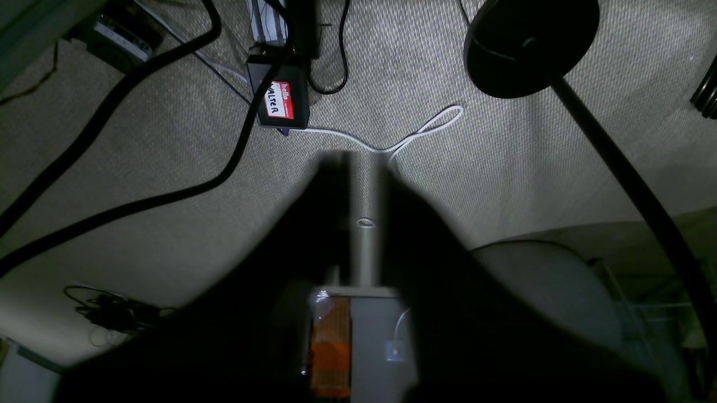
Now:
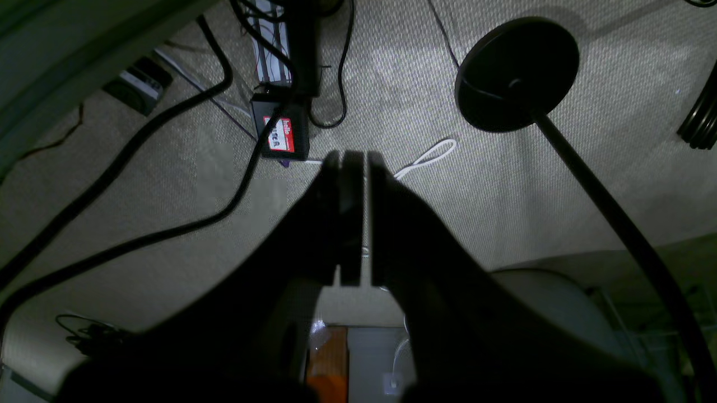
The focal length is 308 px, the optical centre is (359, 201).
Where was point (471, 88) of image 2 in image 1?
[482, 49]
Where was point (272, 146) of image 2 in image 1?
[270, 113]
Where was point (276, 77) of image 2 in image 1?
[273, 36]
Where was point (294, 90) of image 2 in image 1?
[290, 49]
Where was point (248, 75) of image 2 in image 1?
[242, 35]
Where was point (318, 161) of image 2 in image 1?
[319, 130]
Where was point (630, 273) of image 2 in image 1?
[633, 245]
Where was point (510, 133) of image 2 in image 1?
[520, 99]
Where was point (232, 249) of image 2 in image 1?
[234, 221]
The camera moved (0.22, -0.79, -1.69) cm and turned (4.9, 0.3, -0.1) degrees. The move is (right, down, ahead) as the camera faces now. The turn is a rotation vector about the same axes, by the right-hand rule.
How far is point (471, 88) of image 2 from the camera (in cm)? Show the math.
In image 1: (482, 49)
Lens distortion: small
With the camera's turn undone = (482, 49) rotated by (-4.9, -0.3, 0.1) degrees = (476, 81)
Disparity in y = 81 − 88 = -7 px, too small to triangulate
Depth by eye ≈ 59.1 cm
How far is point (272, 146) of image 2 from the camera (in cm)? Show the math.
In image 1: (270, 113)
Lens distortion: small
With the camera's turn undone = (270, 113) rotated by (-4.9, -0.3, 0.1) degrees = (270, 141)
Disparity in y = 141 − 146 = -5 px, too small to triangulate
Depth by eye ≈ 59.6 cm
